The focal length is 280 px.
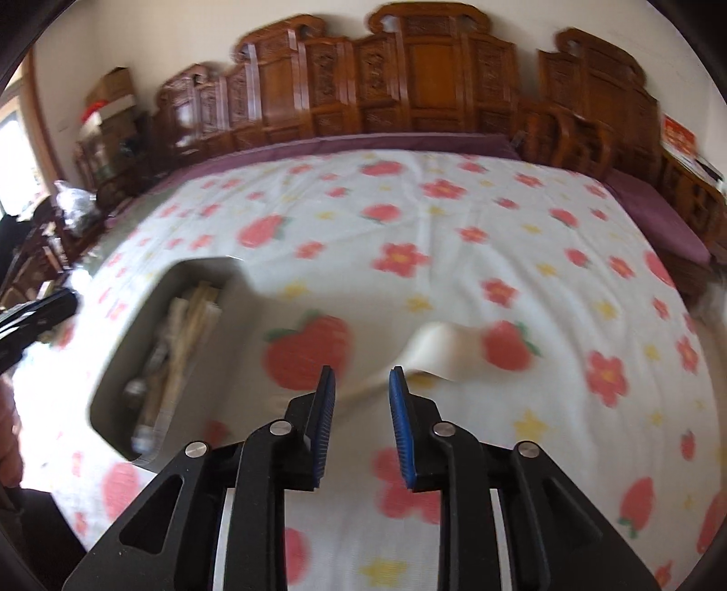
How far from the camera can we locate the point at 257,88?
98.9cm

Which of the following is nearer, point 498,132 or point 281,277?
point 281,277

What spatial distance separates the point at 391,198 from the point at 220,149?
1.379 m

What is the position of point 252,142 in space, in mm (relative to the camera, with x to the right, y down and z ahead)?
(-556, -839, 1172)

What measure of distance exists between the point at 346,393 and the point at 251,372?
88 mm

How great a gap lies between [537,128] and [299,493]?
0.987m

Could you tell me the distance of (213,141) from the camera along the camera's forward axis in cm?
120.4

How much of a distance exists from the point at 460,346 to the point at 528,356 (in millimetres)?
68

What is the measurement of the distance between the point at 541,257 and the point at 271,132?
52.59 inches

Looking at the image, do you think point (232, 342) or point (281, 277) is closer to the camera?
point (232, 342)

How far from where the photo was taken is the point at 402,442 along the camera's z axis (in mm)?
78

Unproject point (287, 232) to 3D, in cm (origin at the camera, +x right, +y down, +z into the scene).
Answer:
(-10.0, -10.1, 36.2)

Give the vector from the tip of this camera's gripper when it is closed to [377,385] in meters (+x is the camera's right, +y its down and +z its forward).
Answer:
(0.011, 0.023, 0.077)

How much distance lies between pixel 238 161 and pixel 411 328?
48.35 inches

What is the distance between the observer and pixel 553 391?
0.581ft

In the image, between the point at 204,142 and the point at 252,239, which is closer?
the point at 252,239

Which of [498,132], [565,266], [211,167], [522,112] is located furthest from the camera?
[211,167]

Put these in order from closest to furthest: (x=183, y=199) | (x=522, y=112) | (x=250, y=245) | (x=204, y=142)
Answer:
(x=250, y=245), (x=183, y=199), (x=522, y=112), (x=204, y=142)

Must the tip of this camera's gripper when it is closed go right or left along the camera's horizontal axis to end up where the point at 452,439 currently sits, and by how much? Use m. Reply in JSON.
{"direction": "right", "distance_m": 0.025}

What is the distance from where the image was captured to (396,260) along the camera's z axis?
295mm

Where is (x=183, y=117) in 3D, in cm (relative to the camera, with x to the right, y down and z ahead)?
(-107.2, -113.4, 113.5)

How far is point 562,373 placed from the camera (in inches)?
7.26

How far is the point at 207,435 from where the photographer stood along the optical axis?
0.615 ft

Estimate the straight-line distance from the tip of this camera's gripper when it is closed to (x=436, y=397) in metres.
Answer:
0.089

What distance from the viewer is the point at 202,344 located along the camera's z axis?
18.7cm

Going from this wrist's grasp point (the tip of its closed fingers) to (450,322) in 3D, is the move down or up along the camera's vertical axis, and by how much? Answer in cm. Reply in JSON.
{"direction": "up", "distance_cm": 2.3}

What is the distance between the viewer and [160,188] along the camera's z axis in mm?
1123
